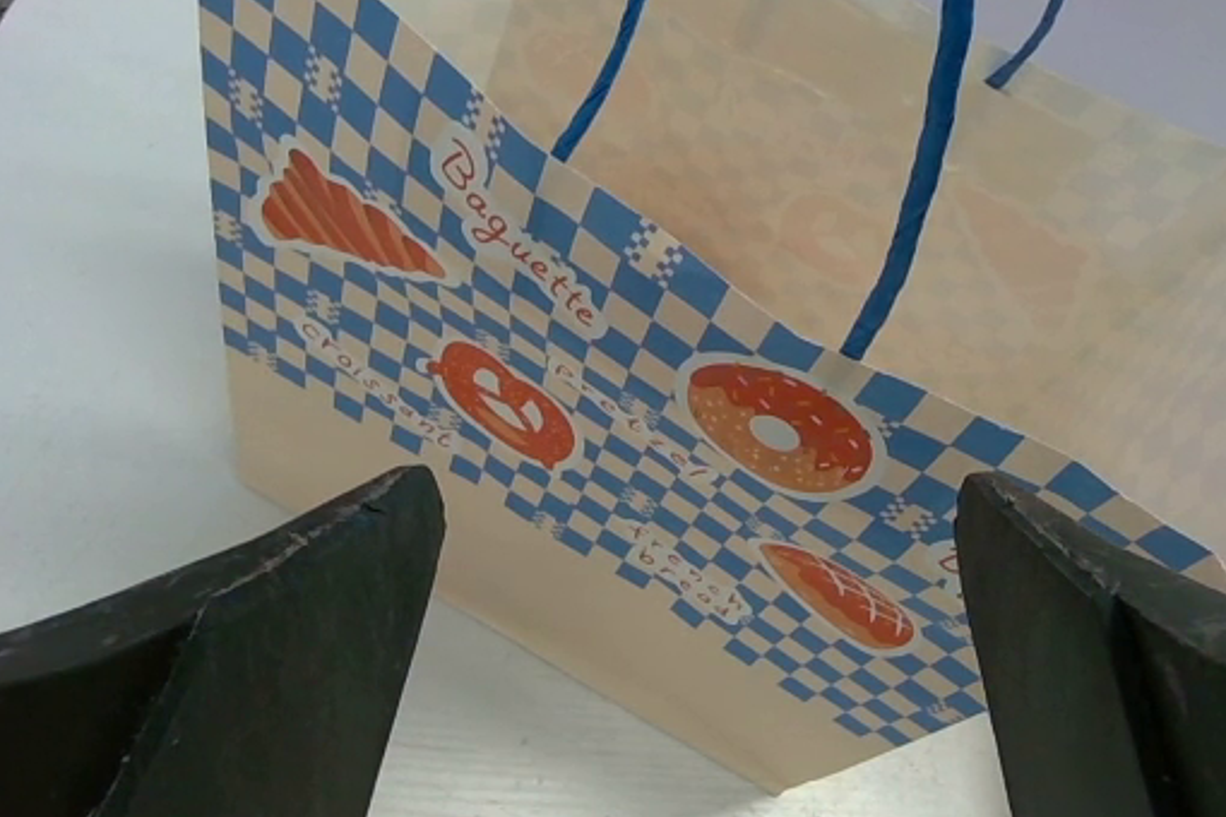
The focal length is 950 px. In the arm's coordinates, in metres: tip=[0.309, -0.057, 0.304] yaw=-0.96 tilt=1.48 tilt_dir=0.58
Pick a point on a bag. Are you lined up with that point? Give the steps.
Bag: pixel (700, 503)
Spot straight below the gripper: (474, 805)
Offset right in the image ≈ 0.033 m
Offset up in the image ≈ 0.052 m
Image right, in the arm's axes = (cos(yaw), sin(yaw)) = (cos(-0.96), sin(-0.96)) = (0.574, -0.819)
Image up, in the arm's axes = (-sin(yaw), cos(yaw)) = (0.819, 0.574)
Move = offset right * image right + offset up * image up = 0.033 * (0.574, -0.819) + 0.052 * (0.819, 0.574) = (0.062, 0.003) m
Target = tip + move = (0.309, -0.057) + (0.062, 0.003) = (0.371, -0.054) m
Distance to move = sqrt(0.062^2 + 0.003^2) = 0.062 m
Lined up (within 0.02 m)? 0.062 >= 0.02, so no
